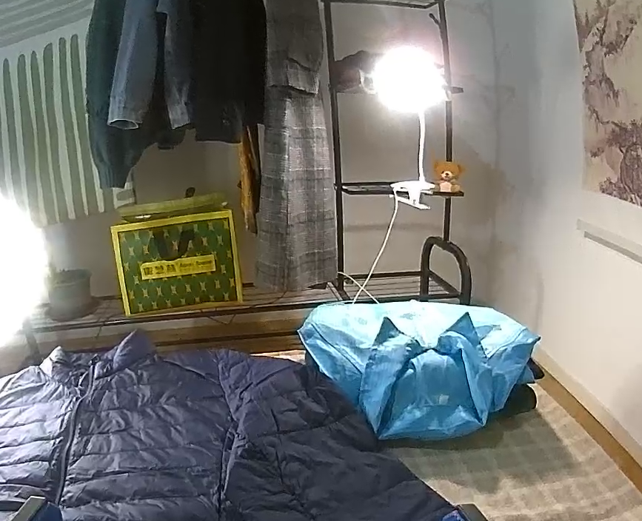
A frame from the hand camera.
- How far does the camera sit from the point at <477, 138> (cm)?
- 170.9 cm
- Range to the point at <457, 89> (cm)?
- 116.6 cm
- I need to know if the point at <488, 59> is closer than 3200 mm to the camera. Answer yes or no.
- Yes
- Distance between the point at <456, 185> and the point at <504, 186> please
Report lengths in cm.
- 53.7 cm
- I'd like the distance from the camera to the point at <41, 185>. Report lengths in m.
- 1.126 m
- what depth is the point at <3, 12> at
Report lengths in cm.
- 94.4 cm
